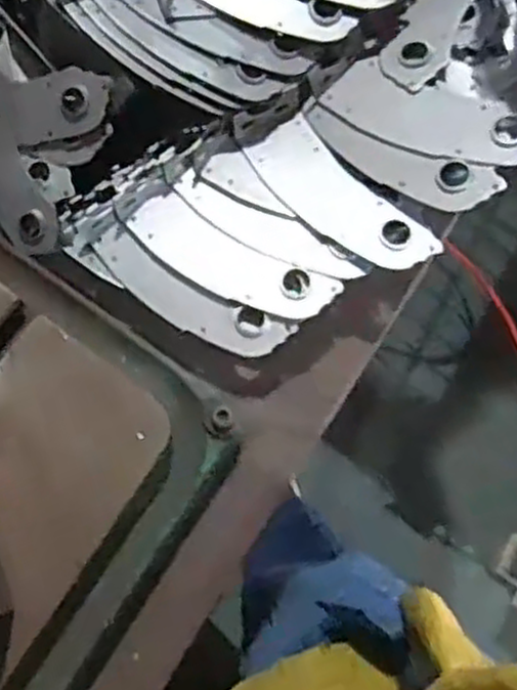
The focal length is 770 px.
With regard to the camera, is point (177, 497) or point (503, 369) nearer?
point (177, 497)

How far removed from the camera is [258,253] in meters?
0.616

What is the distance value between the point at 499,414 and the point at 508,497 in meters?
0.131

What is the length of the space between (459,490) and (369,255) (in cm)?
88.5

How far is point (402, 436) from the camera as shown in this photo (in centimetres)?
139.4

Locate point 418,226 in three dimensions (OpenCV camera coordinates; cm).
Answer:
(12.2, -9.3, 60.2)

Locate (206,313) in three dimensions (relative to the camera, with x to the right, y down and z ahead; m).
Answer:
(-0.042, -0.027, 0.615)

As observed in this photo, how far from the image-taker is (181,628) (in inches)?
24.66

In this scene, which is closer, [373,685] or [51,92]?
[373,685]

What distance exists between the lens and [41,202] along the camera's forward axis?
0.625m

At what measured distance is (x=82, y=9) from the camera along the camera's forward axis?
0.570m

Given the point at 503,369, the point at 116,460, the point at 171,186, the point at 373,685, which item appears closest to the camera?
the point at 373,685

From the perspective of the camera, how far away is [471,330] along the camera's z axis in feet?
4.530

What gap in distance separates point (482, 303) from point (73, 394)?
96.0 cm

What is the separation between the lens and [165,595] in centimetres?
62.8

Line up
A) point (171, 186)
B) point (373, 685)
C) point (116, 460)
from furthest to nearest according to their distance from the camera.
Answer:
point (171, 186), point (116, 460), point (373, 685)

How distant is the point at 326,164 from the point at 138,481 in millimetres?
285

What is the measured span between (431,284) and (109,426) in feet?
3.013

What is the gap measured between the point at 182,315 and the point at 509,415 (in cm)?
92.3

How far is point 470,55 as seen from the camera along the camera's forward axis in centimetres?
62.1

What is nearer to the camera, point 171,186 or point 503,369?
point 171,186

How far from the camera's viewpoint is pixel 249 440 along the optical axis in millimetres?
648

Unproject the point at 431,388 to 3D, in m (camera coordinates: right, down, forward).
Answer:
(0.289, 0.062, 1.393)
